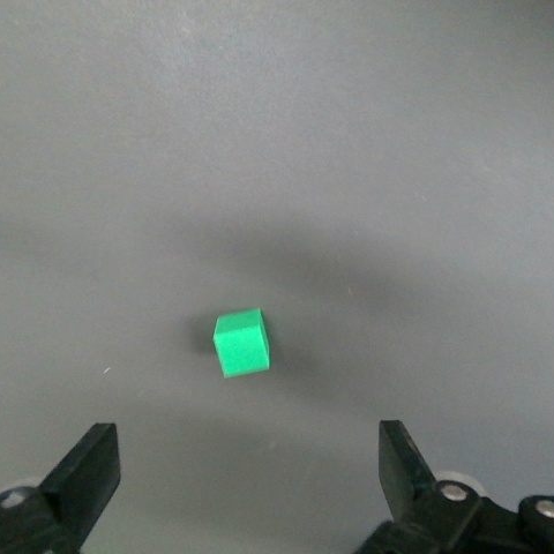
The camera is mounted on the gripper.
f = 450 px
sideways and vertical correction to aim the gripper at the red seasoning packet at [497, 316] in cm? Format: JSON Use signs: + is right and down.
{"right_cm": null, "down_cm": null}
